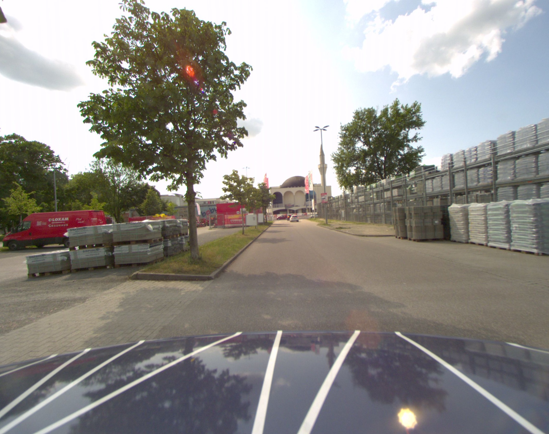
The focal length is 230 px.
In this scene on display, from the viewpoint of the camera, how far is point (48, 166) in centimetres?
5162

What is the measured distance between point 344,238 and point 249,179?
25.6 feet

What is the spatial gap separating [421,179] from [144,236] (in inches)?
702

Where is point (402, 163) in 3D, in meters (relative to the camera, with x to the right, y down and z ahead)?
(25.41, -10.59, 44.67)

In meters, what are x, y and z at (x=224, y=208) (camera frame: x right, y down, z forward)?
(-7.69, -1.33, 36.01)

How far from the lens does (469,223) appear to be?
9073 millimetres

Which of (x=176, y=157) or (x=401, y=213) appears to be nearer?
(x=176, y=157)

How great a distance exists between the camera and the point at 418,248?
933 centimetres

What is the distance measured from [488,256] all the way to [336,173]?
145 feet

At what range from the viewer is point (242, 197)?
16.5 m

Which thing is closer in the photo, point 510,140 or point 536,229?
point 536,229

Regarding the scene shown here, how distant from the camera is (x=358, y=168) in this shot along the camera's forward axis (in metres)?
48.4

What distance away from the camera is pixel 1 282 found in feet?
25.0

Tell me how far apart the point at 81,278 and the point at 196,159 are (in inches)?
198

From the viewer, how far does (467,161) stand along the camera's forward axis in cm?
1274

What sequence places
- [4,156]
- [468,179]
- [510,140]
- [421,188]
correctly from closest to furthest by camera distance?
1. [510,140]
2. [468,179]
3. [421,188]
4. [4,156]

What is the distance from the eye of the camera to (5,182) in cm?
4466

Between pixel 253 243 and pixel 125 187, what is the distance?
56.4 m

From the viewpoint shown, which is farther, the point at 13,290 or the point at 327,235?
the point at 327,235

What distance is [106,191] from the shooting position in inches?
2195

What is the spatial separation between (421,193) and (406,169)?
26920 mm

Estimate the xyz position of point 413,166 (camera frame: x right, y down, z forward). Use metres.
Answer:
(24.76, -9.00, 40.04)

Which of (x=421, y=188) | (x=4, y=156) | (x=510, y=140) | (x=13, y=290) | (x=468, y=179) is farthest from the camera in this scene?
(x=4, y=156)
